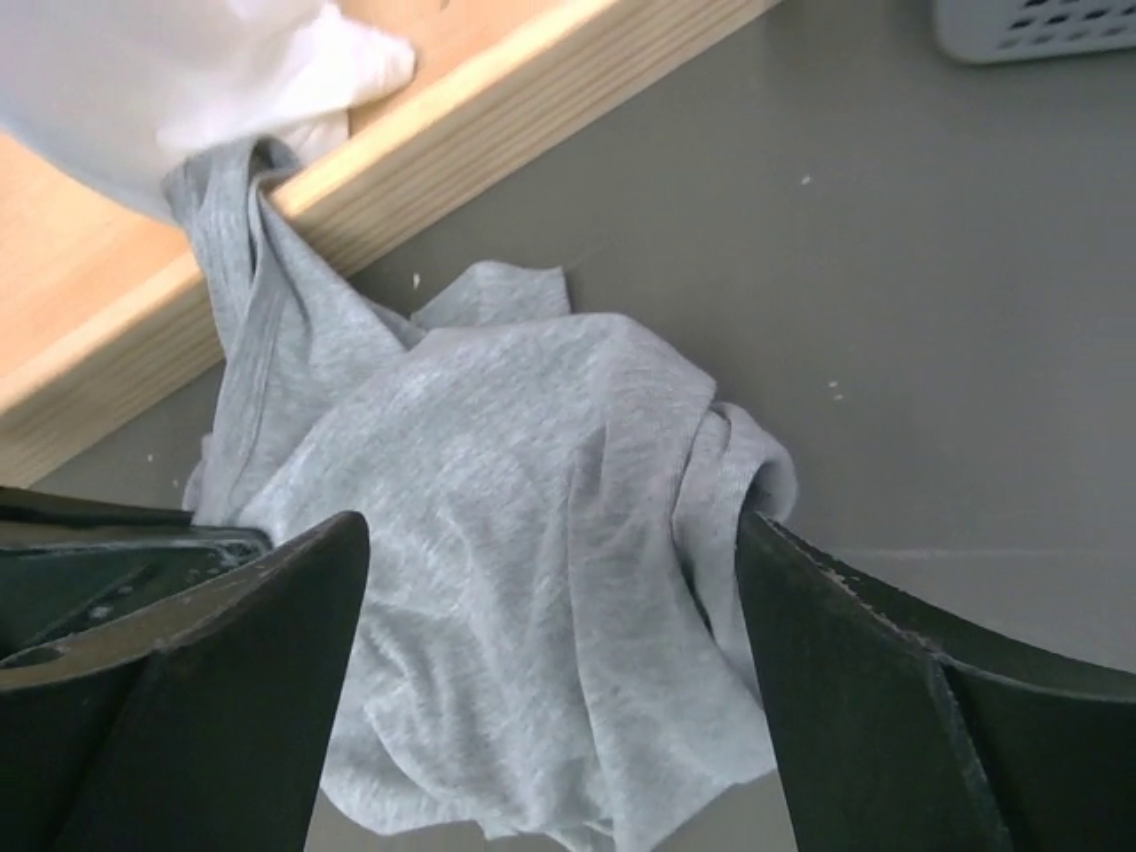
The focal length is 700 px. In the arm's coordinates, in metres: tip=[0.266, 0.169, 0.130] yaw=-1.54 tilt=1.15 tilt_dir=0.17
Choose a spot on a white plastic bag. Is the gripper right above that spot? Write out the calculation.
White plastic bag: at (180, 73)
Going straight down, the gripper lands at: (604, 547)
Offset right in the image ≈ -0.162 m
Offset up in the image ≈ 0.184 m
Image right, in the arm's axes = (cos(yaw), sin(yaw)) = (cos(-1.54), sin(-1.54)) = (0.031, -1.000)
Image up, in the arm's axes = (-sin(yaw), cos(yaw)) = (1.000, 0.031)
Move = offset right * image right + offset up * image up = -0.162 * (0.031, -1.000) + 0.184 * (1.000, 0.031) = (0.179, 0.168) m
Target = tip + move = (0.266, 0.169) + (0.179, 0.168) = (0.445, 0.337) m
Distance to move = sqrt(0.179^2 + 0.168^2) = 0.245 m
Lined up (within 0.02 m)? 0.245 >= 0.02, so no
